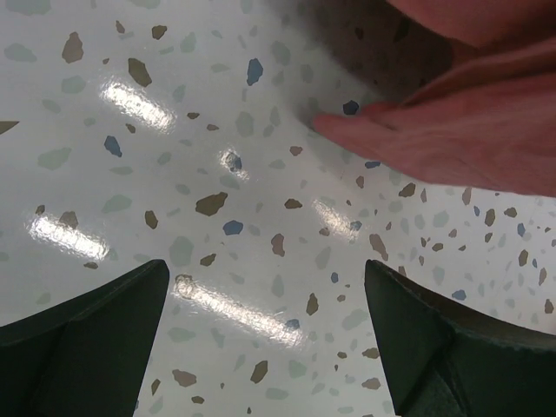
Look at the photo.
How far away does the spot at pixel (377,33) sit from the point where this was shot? Estimated at 29.8 cm.
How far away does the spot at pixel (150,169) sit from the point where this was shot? Estimated at 24.6 cm.
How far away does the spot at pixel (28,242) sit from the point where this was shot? Estimated at 22.5 cm.
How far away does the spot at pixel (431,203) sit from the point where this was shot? Estimated at 33.0 cm.
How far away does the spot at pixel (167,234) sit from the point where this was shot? Estimated at 25.3 cm.
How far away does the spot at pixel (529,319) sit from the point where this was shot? Estimated at 38.7 cm.
